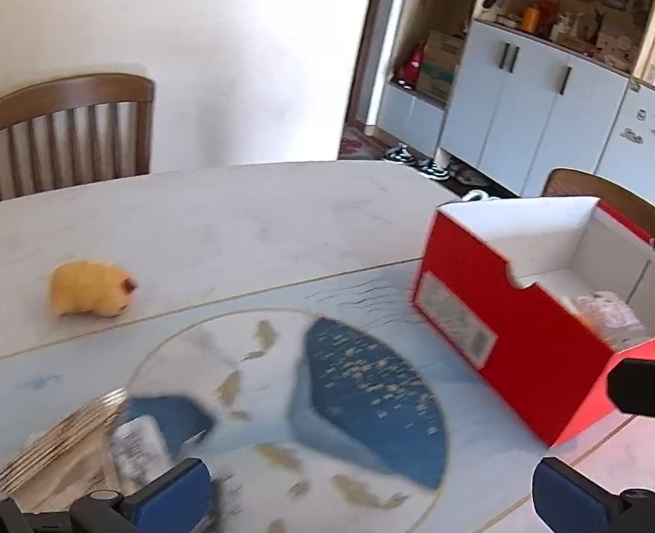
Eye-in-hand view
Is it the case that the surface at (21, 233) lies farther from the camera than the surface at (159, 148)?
No.
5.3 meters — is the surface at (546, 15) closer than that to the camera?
Yes.
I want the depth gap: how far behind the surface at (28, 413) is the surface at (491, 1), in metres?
2.11 meters.
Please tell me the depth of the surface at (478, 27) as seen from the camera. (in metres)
2.43 meters.
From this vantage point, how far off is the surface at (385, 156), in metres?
2.95 meters.
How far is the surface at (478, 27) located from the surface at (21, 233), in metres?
2.57 meters.
